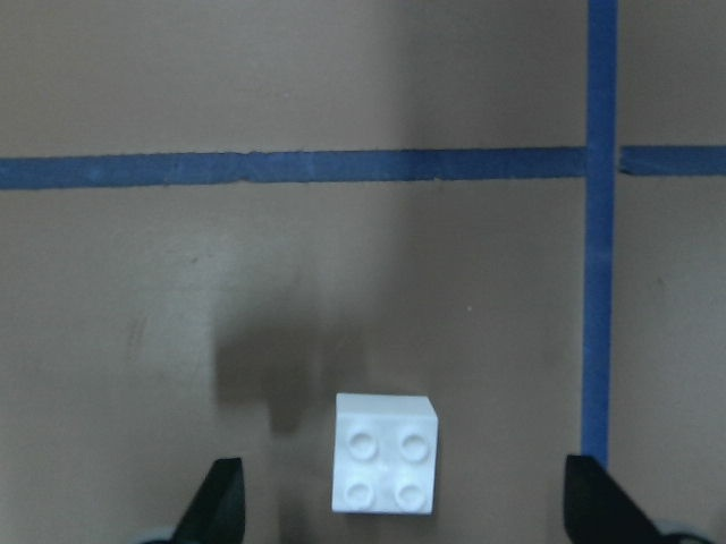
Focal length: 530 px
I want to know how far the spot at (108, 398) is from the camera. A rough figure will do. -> roughly 184 mm
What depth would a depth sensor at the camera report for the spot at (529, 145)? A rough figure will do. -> roughly 180 mm
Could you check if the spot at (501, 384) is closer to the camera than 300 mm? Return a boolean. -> true
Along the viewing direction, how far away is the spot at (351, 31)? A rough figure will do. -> roughly 175 mm
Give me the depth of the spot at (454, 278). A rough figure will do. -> roughly 184 mm
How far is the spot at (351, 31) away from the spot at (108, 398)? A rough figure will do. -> roughly 151 mm
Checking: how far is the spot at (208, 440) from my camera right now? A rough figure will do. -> roughly 188 mm
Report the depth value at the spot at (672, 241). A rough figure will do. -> roughly 187 mm
